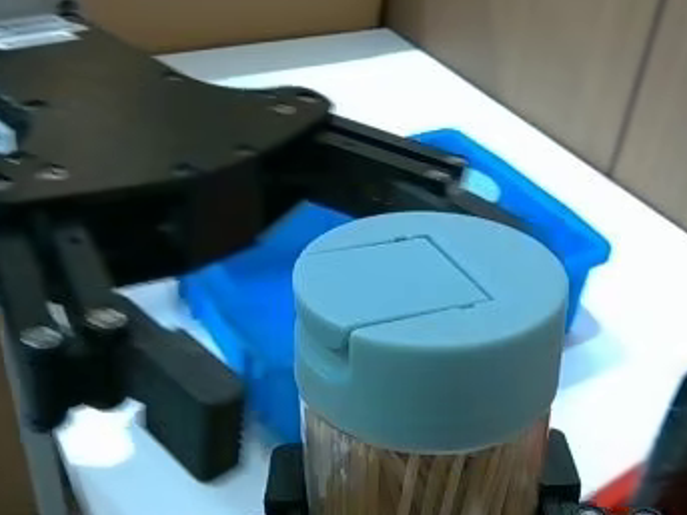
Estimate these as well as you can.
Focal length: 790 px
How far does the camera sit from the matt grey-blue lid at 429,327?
About 0.116m.
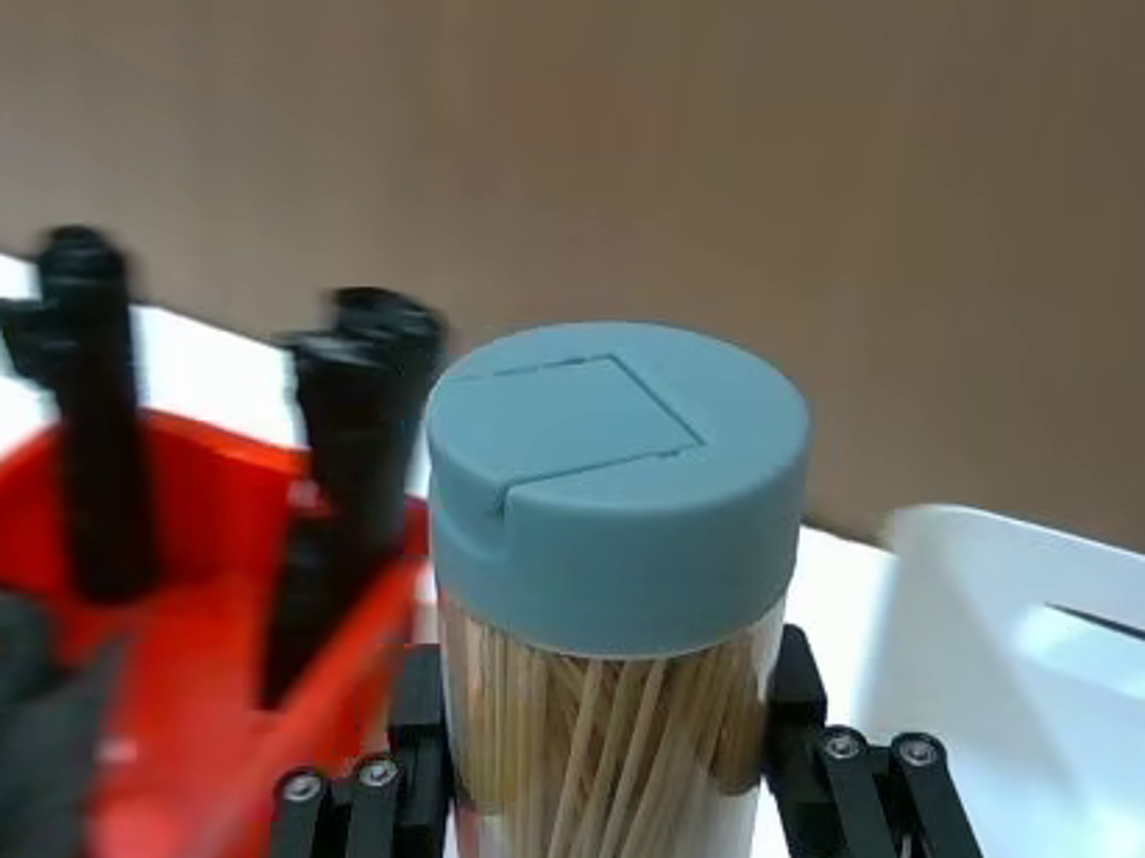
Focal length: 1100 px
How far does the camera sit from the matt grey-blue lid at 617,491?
About 0.111m.
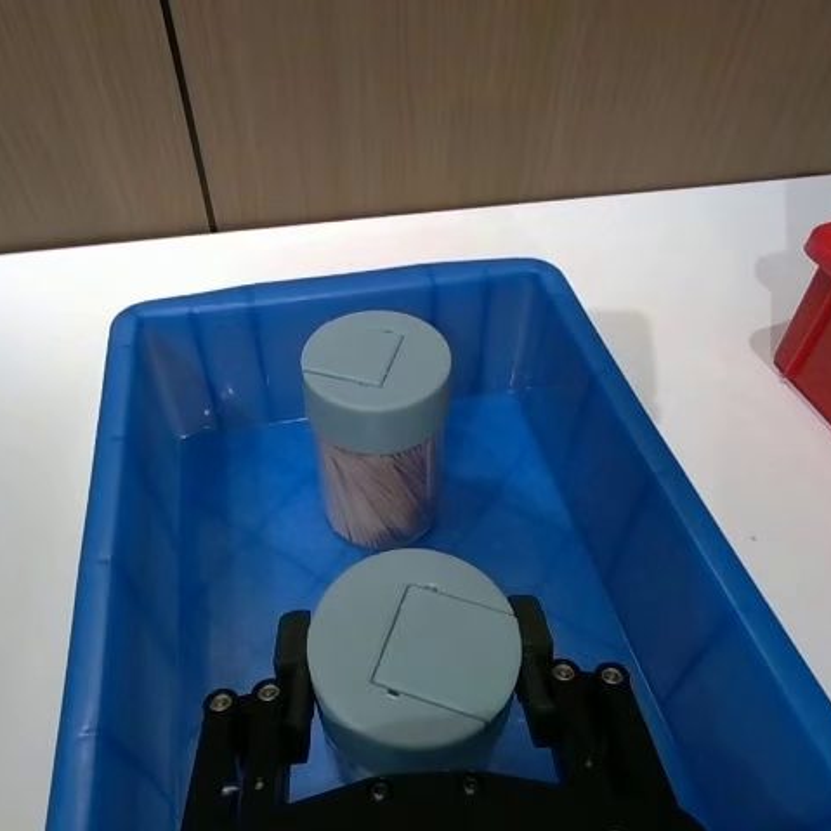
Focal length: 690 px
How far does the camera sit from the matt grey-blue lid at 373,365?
About 0.215m.
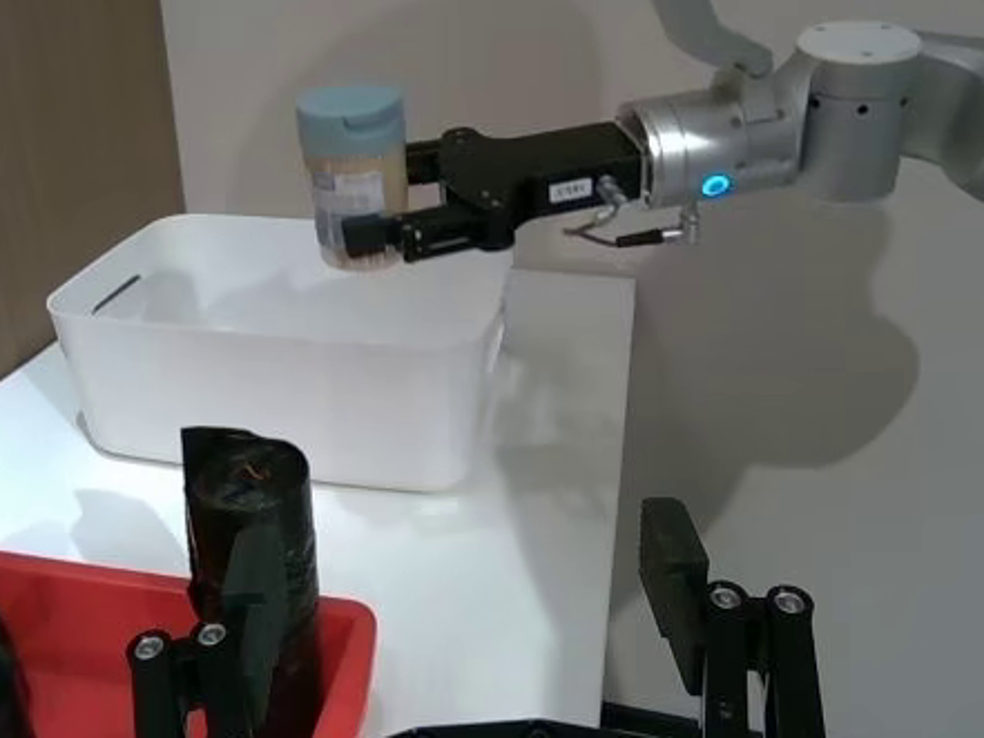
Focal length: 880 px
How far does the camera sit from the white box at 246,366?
About 0.547m.
